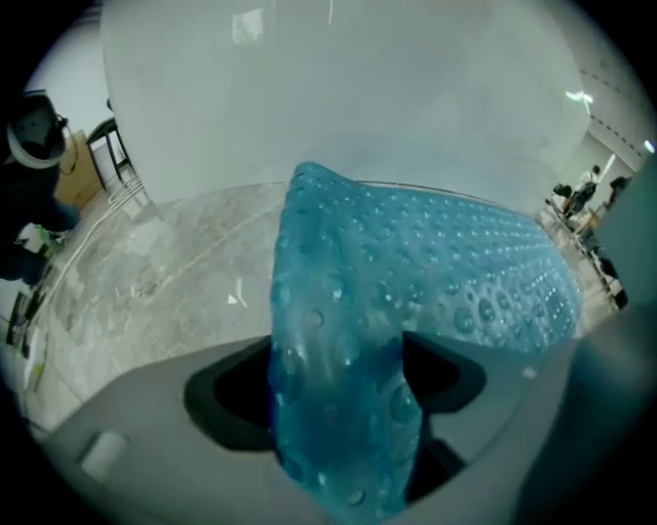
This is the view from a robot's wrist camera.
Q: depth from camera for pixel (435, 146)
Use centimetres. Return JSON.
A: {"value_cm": 20.9}
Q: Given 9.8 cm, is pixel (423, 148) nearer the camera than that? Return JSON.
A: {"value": false}
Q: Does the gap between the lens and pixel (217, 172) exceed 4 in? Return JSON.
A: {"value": true}
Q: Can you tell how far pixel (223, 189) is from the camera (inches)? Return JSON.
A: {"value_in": 9.6}
